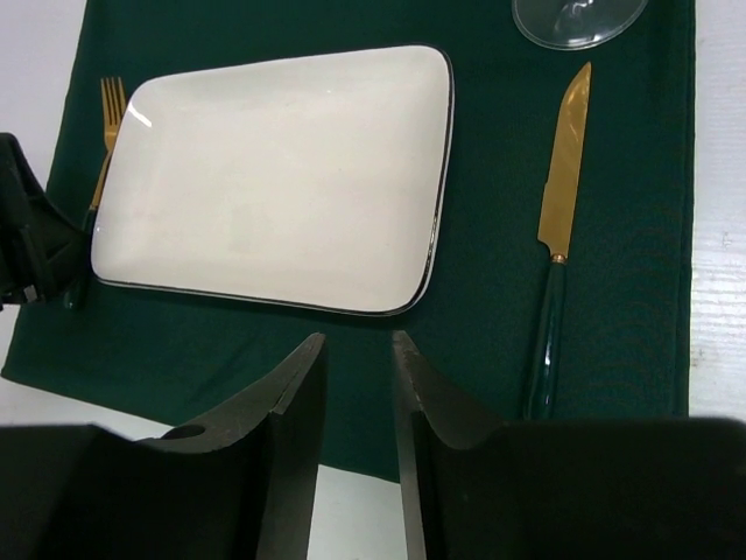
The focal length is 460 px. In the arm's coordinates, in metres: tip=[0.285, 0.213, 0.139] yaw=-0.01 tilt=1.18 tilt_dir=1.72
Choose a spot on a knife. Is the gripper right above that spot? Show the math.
Knife: pixel (561, 209)
Spot straight below the gripper: (441, 369)
Offset right in the picture ≈ 0.068 m
Offset up in the picture ≈ 0.078 m
Picture right, in the arm's axes = (cos(yaw), sin(yaw)) = (cos(-0.01), sin(-0.01)) = (1.000, -0.010)
Picture up, in the arm's axes = (-sin(yaw), cos(yaw)) = (0.010, 1.000)
Move = offset right × picture right + offset up × picture up = 0.068 × (1.000, -0.010) + 0.078 × (0.010, 1.000) = (0.069, 0.077) m
Goal = tip + move = (0.285, 0.213) + (0.069, 0.077) = (0.354, 0.290) m
Length of the move = √(0.069² + 0.077²) = 0.103 m
Lined up (within 0.02 m)? 0.103 ≥ 0.02, so no
